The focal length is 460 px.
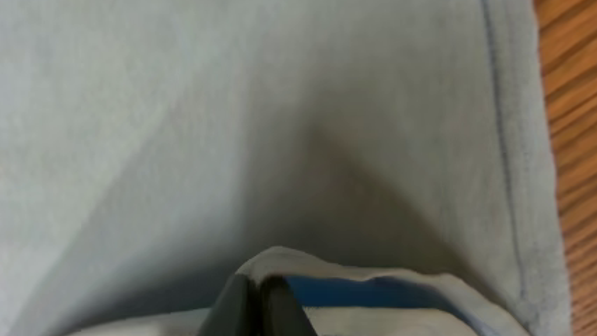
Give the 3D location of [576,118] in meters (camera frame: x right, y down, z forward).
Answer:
(0.089, -0.016, 0.153)

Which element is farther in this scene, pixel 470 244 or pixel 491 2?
pixel 470 244

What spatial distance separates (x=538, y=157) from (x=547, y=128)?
0.010m

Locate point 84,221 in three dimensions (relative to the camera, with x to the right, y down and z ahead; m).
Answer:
(-0.085, 0.022, 0.176)

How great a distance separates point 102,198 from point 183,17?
0.077 m

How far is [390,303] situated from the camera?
0.572ft

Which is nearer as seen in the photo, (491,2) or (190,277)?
(491,2)

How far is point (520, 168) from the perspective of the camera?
159 millimetres

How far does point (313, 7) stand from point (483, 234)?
0.321 feet

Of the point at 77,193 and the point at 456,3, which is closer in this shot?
the point at 456,3

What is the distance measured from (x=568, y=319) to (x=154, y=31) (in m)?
0.179

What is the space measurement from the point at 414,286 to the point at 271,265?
52 mm

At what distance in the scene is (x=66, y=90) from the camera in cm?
16.0

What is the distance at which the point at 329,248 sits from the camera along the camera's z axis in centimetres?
17.2

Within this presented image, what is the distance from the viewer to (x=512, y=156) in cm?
15.8

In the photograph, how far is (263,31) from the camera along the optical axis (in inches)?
5.92

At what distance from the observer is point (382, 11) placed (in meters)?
0.147

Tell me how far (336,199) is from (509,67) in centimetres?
7.1

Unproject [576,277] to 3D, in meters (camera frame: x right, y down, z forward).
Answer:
(0.096, 0.038, 0.169)

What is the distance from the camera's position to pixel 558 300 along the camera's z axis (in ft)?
0.565

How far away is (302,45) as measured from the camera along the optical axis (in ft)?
0.495
